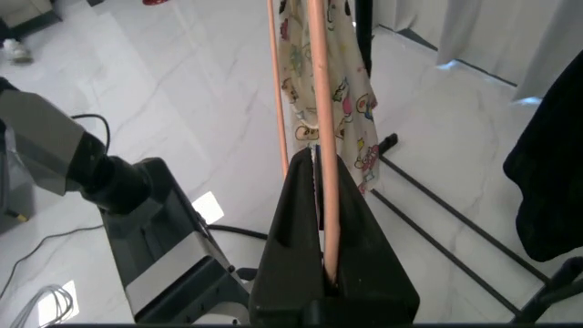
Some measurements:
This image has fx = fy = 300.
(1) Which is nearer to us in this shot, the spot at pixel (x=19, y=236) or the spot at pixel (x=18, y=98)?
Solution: the spot at pixel (x=18, y=98)
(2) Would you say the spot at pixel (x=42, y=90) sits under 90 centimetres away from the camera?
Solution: no
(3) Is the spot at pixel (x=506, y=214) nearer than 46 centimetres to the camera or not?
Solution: no
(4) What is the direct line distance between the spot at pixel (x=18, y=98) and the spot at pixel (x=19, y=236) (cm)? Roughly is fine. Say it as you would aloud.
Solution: one hundred fifty-three centimetres
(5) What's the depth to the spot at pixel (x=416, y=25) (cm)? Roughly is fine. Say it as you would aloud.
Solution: one hundred sixty-five centimetres
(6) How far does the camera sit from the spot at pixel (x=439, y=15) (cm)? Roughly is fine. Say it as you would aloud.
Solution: one hundred forty-eight centimetres
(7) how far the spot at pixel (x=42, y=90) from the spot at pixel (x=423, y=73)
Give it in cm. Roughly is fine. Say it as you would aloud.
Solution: two hundred seventy-six centimetres
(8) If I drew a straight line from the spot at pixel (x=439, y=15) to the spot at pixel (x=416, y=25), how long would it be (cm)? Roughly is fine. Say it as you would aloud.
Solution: eighteen centimetres
